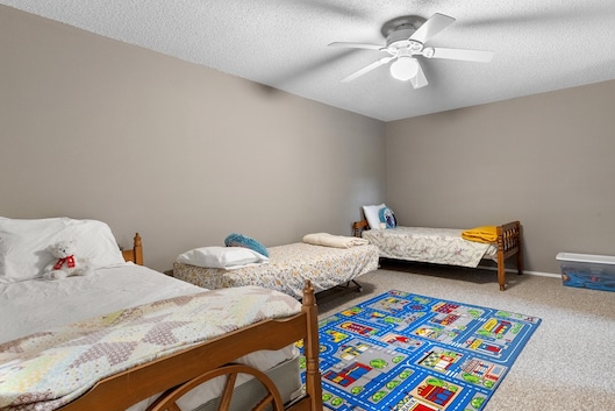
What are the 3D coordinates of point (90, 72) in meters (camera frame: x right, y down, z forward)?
(-1.62, -0.99, 2.68)

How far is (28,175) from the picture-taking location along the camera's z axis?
2420mm

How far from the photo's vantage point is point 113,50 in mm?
2797

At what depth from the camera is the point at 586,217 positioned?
370 cm

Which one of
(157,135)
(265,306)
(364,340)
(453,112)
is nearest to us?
(265,306)

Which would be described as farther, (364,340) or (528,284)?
(528,284)

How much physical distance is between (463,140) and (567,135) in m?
1.24

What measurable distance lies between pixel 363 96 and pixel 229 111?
1.69 metres

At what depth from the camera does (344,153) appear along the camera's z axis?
190 inches

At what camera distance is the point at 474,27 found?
245 cm

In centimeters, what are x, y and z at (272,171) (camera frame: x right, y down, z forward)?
(-39, -39, 393)

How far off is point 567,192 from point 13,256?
5.23 meters

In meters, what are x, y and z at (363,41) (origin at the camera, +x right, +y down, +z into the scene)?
(0.47, -1.34, 2.74)

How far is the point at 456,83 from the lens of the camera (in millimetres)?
3643

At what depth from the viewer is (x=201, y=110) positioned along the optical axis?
331cm

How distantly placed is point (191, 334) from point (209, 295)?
0.42 metres

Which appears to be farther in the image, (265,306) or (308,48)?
(308,48)

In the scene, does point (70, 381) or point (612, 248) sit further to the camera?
point (612, 248)

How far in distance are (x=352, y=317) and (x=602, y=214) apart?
10.5 feet

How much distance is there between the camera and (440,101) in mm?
4393

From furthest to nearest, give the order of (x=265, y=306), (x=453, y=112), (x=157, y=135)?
(x=453, y=112), (x=157, y=135), (x=265, y=306)

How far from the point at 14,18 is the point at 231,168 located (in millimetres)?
1832

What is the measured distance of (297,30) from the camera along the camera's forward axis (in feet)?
8.41
